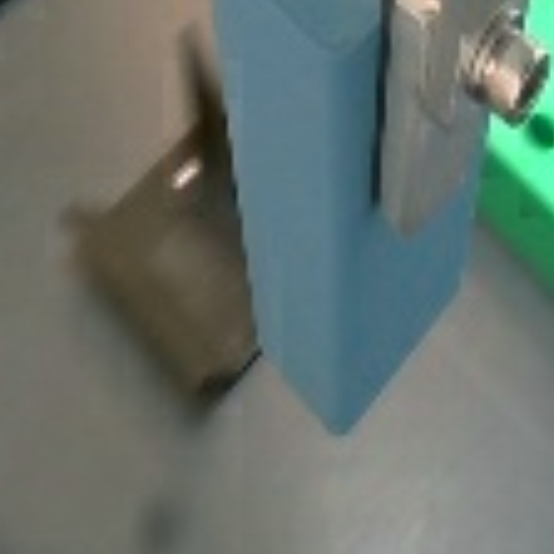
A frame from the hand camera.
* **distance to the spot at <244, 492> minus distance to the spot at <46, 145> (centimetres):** -9.3
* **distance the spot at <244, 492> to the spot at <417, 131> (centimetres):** 32.1
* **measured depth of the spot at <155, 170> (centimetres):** 50.2
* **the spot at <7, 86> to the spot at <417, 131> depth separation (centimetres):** 41.4
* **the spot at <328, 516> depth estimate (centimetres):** 42.1
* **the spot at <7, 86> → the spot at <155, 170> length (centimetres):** 12.5
